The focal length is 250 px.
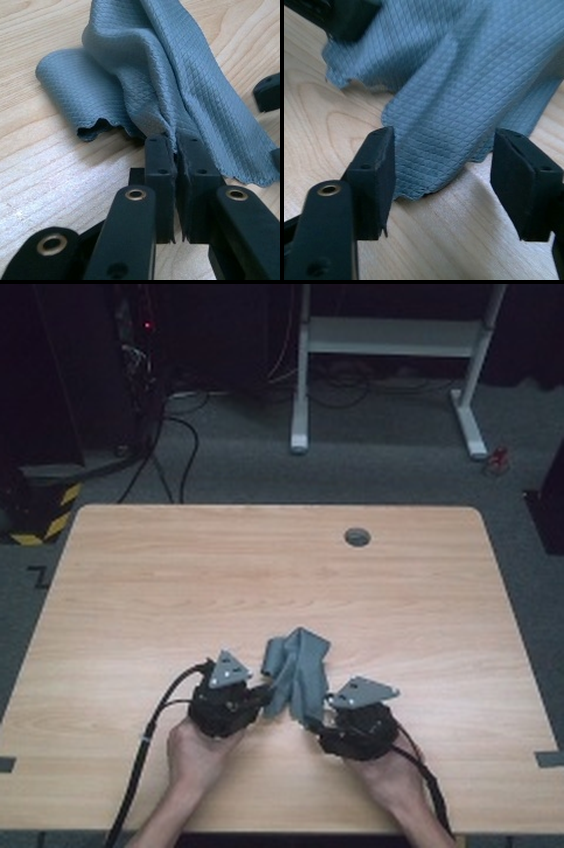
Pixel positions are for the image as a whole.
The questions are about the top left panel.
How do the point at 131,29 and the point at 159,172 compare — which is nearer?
the point at 159,172

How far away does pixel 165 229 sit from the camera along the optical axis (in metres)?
0.077

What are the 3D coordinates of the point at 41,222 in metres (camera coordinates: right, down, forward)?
(-0.046, 0.039, 0.119)

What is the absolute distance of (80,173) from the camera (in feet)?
0.443

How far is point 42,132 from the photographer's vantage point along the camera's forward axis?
0.477 ft

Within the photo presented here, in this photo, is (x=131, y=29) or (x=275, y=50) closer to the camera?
(x=131, y=29)

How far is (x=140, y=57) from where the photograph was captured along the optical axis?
0.121 meters

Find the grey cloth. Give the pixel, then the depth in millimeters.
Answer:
(173, 75), 115 millimeters

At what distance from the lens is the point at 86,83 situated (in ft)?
0.481

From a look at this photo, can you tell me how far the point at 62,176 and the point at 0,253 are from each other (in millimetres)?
43

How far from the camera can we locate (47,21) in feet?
0.654

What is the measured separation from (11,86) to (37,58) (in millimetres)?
30

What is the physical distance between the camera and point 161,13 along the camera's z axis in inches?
4.56

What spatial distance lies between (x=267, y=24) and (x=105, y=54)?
188 mm

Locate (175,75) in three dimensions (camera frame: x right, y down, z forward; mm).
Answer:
(16, -30, 116)

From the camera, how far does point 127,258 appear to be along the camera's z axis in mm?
51

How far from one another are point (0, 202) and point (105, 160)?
0.180 ft
